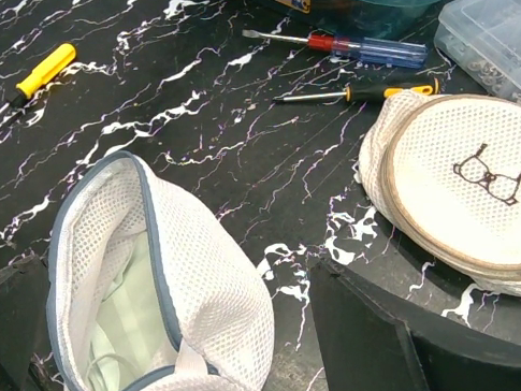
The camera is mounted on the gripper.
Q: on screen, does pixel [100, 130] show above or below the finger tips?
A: above
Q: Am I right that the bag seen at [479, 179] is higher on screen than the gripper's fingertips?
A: yes
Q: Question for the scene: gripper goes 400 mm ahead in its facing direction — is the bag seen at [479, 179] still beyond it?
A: no
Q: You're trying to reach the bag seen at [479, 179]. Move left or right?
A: right
